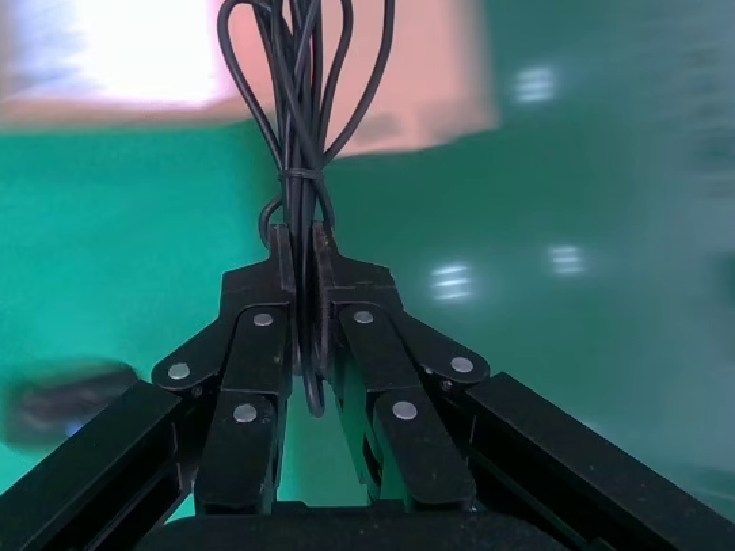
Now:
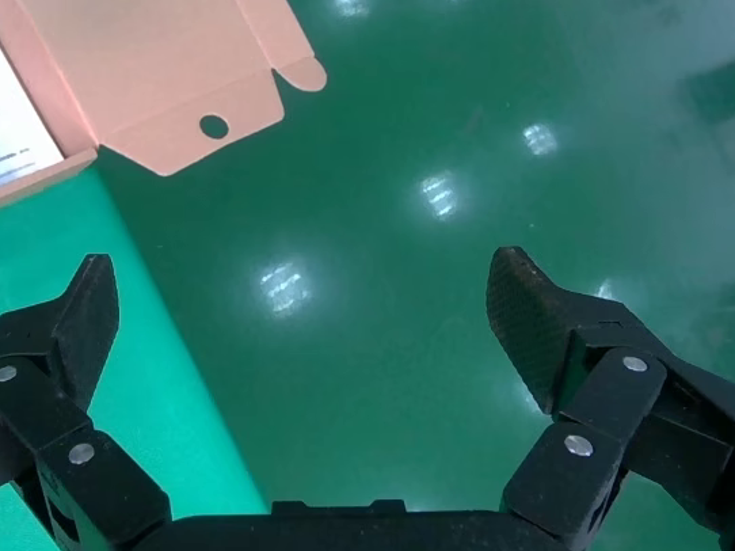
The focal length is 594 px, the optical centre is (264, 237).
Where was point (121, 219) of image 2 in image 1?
[239, 191]
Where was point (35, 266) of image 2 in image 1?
[152, 207]
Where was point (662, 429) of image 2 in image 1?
on the gripper
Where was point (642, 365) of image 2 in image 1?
on the gripper
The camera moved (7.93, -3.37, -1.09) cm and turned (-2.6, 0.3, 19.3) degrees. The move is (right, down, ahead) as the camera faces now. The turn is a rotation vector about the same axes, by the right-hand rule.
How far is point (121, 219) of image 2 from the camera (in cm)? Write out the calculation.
Match in image 1: (239, 191)
Lens distortion: small
Without the rotation = (239, 191) rotated by (2.6, -0.3, -19.3) degrees = (217, 176)
Disparity in x = 217 - 121 = 96 px
Pixels from centre = 217 - 264 = -47 px
Depth = (focal length · move right - pixels from centre · move ahead) / disparity = (594 · 7.93 - (-47) · (-1.09)) / 96 = (4710.42 - 51.23) / 96 = 4659.19 / 96 = 48.5 cm
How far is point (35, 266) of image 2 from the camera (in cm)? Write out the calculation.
Match in image 1: (152, 207)
Lens distortion: small
Without the rotation = (152, 207) rotated by (2.6, -0.3, -19.3) degrees = (140, 220)
Disparity in x = 140 - 35 = 105 px
Pixels from centre = 140 - 264 = -124 px
Depth = (focal length · move right - pixels from centre · move ahead) / disparity = (594 · 7.93 - (-124) · (-1.09)) / 105 = (4710.42 - 135.16) / 105 = 4575.26 / 105 = 43.6 cm
